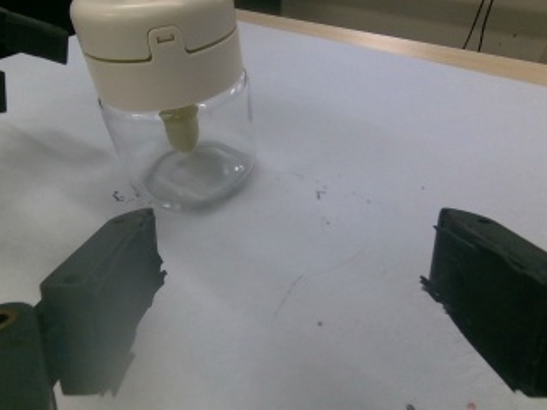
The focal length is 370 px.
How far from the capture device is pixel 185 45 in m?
0.16

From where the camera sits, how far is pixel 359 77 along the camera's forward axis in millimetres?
344

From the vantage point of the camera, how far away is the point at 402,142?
0.867 ft

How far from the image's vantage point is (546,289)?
0.218 ft

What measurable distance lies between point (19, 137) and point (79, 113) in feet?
0.17

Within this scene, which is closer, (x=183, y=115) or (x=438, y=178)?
(x=183, y=115)

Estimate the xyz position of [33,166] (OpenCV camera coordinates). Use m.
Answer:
(-0.178, -0.029, 0.267)

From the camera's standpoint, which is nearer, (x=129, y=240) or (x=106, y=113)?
(x=129, y=240)

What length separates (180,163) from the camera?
7.80 inches

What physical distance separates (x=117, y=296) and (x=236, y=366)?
9.7 centimetres

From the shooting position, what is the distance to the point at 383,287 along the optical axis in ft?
0.58

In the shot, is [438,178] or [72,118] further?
[72,118]

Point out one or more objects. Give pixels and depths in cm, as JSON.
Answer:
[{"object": "jar", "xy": [173, 103], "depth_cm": 17.3}]

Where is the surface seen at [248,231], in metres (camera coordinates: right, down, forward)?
(-0.014, 0.015, 0.209)

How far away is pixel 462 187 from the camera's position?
228 millimetres

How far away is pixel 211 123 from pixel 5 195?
0.16 meters

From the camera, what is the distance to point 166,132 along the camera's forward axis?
0.18 m

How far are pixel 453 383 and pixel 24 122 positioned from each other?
365 millimetres
